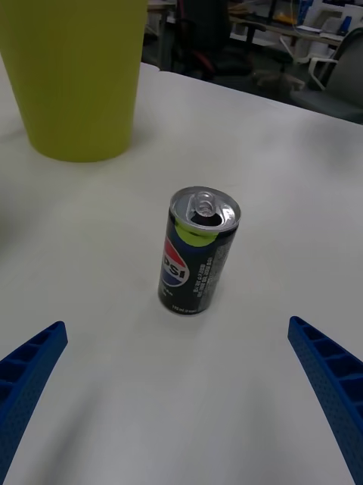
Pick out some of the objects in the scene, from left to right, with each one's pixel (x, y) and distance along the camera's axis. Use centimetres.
1. yellow-green bucket: [72, 67], 33.6 cm
2. wooden desk: [158, 7], 235.3 cm
3. black office chair: [203, 29], 231.4 cm
4. black pepsi can: [203, 222], 20.7 cm
5. wooden desk: [289, 31], 272.3 cm
6. gray office chair: [340, 95], 230.2 cm

